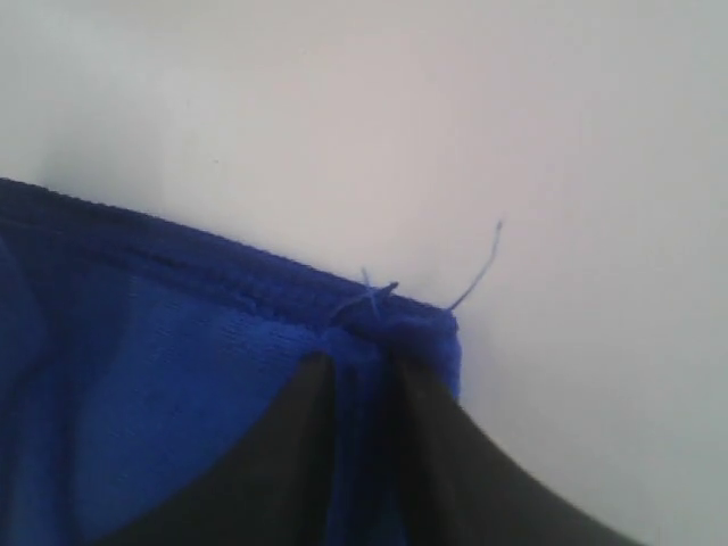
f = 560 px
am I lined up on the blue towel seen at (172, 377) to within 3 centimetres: nope
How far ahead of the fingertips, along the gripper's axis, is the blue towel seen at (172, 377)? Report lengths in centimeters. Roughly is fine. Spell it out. two centimetres
